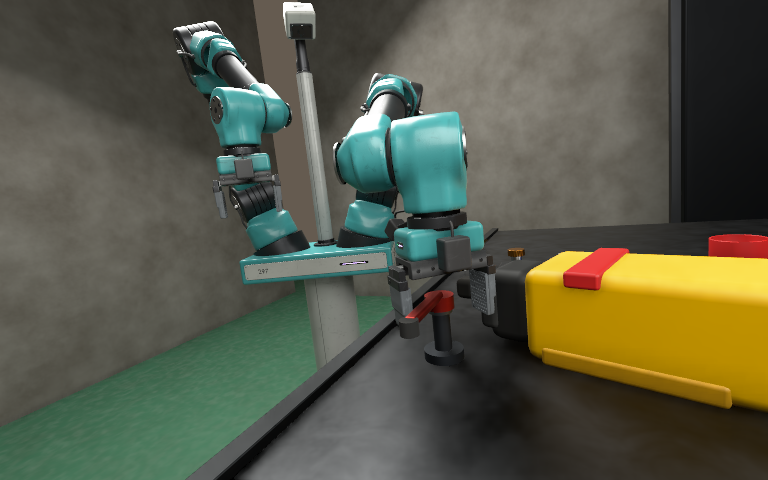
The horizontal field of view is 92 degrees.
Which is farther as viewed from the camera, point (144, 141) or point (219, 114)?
point (144, 141)

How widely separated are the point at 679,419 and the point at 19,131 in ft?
9.557

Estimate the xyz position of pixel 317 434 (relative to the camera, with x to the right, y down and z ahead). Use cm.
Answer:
(-6.2, 18.2, 34.8)

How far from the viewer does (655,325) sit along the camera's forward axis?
0.345 metres

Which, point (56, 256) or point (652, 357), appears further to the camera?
point (56, 256)

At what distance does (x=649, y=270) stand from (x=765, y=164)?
1.969 meters

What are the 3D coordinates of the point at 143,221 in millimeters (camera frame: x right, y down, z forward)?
(-1682, -129, 2603)

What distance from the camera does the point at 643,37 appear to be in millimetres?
2343

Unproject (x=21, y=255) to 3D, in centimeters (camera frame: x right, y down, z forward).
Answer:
(-196.4, 8.4, 201.7)

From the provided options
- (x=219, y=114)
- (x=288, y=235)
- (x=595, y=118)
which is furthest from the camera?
(x=595, y=118)

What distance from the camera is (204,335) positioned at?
116.43 inches

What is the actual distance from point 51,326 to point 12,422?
49.7 cm

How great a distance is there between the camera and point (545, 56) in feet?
8.500

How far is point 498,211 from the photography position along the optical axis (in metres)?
2.907

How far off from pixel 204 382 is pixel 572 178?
2741mm

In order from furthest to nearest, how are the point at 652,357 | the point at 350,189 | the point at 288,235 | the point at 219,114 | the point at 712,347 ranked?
the point at 350,189 > the point at 288,235 > the point at 219,114 > the point at 652,357 > the point at 712,347

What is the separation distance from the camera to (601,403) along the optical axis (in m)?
0.348

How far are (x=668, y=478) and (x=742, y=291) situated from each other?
6.38 inches

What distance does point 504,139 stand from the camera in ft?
9.180

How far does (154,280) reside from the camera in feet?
8.719

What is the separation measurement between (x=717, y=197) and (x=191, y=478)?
7.526ft

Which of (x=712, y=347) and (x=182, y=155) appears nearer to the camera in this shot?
(x=712, y=347)

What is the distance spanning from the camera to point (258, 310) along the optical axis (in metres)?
3.476
